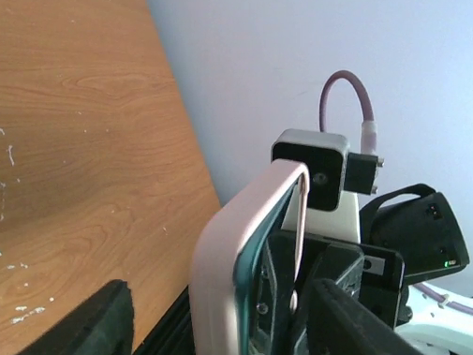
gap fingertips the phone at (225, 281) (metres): 0.016
